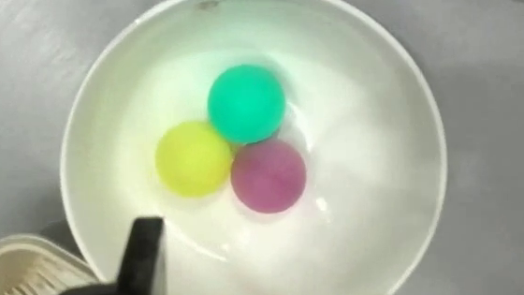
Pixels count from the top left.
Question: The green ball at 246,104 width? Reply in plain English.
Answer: About 3.9 cm, judging by the image.

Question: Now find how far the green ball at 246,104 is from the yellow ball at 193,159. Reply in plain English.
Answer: Close to 4.2 cm.

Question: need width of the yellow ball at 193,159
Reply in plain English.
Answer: It's about 4.0 cm across.

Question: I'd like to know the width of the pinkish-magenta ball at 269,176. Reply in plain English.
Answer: 3.8 cm wide.

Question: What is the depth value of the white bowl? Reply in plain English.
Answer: Its depth is about 33.0 cm.

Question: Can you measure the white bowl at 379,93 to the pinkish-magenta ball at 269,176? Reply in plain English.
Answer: My estimate is 6.7 cm.

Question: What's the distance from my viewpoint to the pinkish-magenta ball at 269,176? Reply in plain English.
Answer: Around 34.3 cm.

